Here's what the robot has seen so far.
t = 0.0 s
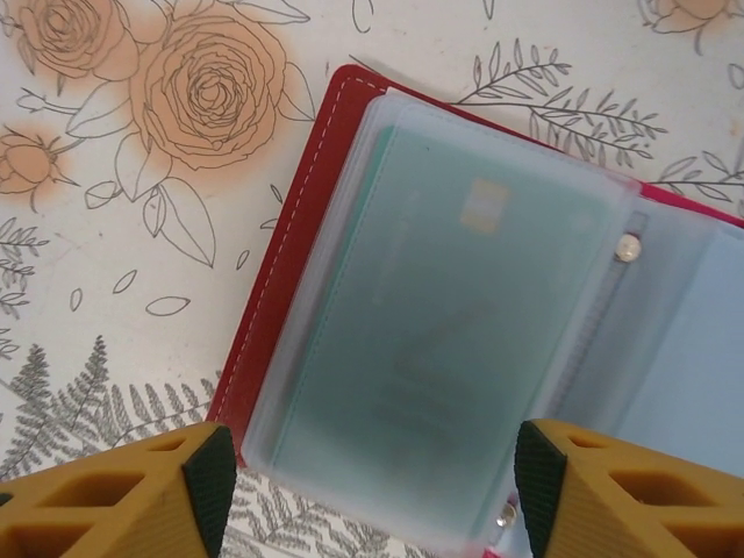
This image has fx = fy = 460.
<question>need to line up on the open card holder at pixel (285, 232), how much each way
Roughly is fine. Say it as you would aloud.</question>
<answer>Left by two centimetres / up by three centimetres.</answer>
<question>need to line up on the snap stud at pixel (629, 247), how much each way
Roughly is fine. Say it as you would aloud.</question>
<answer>Right by six centimetres / up by three centimetres.</answer>
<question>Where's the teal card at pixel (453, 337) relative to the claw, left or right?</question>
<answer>Right.</answer>
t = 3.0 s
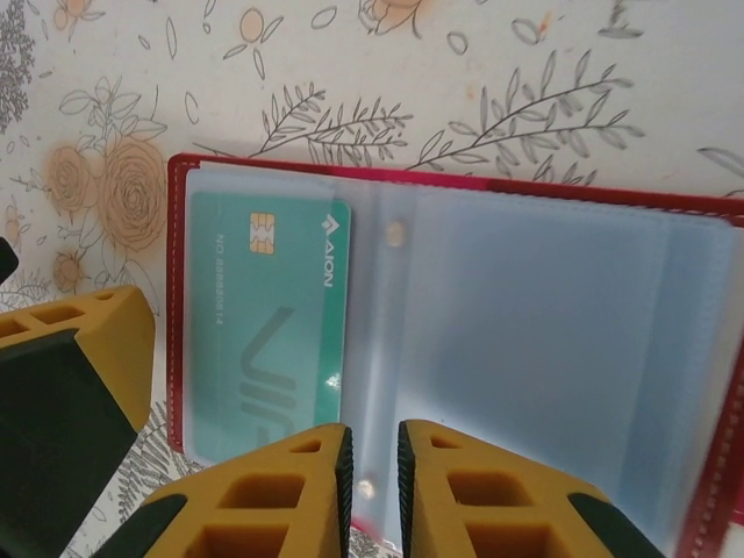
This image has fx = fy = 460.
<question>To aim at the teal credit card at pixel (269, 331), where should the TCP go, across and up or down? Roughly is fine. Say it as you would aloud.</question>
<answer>Left by three centimetres / up by zero centimetres.</answer>
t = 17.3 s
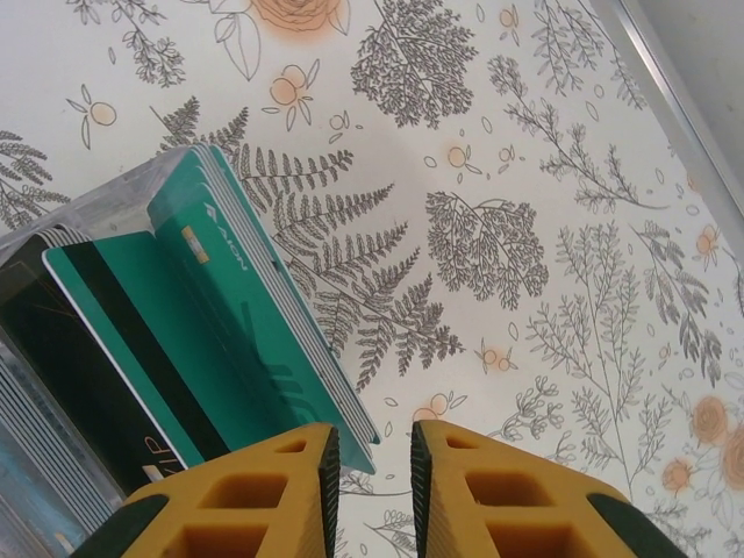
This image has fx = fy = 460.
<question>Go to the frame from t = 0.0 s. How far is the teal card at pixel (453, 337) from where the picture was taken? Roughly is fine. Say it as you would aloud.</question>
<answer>Eleven centimetres.</answer>
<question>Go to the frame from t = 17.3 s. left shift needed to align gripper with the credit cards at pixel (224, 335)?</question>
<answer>Yes.</answer>
